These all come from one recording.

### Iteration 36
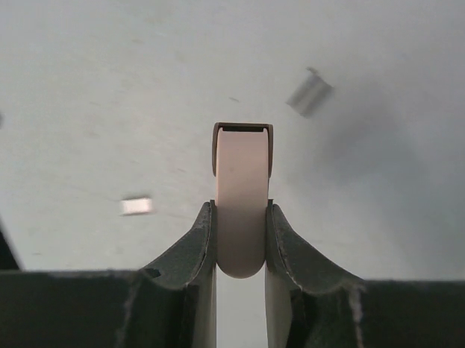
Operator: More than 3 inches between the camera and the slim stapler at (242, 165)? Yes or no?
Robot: yes
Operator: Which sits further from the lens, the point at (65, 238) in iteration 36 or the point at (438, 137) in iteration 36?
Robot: the point at (65, 238) in iteration 36
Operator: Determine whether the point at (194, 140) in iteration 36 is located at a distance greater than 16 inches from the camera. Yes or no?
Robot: no

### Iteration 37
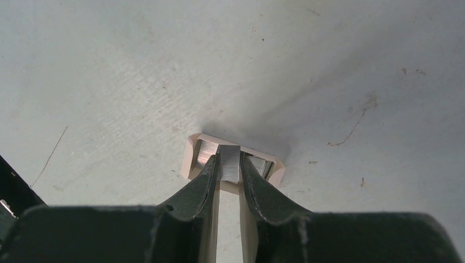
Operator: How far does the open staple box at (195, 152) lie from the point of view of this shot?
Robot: about 6.2 inches

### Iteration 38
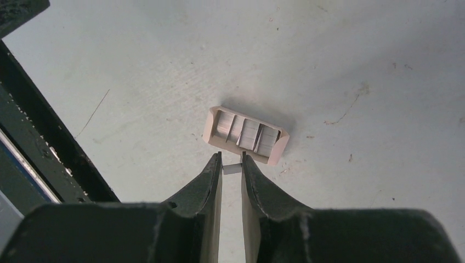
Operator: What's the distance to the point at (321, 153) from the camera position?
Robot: about 7.7 inches
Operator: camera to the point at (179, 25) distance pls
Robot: about 7.0 inches
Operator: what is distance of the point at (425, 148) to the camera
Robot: about 7.0 inches
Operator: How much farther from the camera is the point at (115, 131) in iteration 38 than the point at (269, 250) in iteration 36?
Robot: 4.4 inches
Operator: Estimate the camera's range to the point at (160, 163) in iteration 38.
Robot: about 9.2 inches
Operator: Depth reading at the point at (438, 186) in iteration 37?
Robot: about 6.3 inches
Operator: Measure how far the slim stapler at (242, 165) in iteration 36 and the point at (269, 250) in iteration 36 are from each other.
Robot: about 1.5 inches
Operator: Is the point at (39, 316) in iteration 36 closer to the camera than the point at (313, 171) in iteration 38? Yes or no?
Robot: yes
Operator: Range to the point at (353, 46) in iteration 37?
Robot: about 5.5 inches
